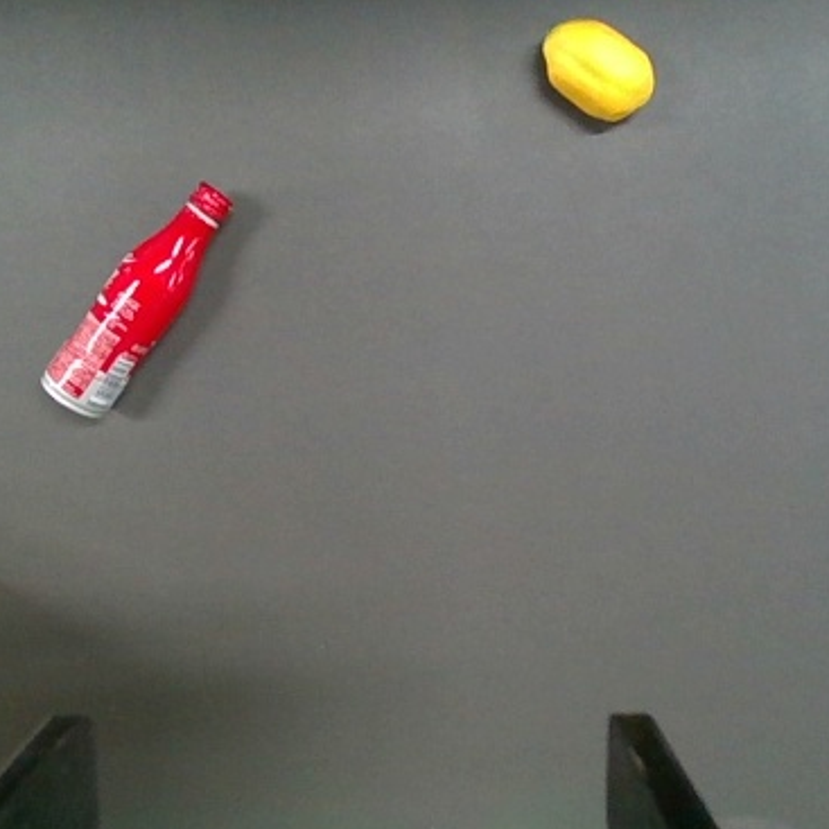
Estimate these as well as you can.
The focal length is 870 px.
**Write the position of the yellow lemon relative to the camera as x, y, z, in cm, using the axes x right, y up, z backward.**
(13.7, 24.5, -58.3)

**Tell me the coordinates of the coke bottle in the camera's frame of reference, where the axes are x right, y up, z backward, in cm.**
(-18.3, 8.8, -61.3)

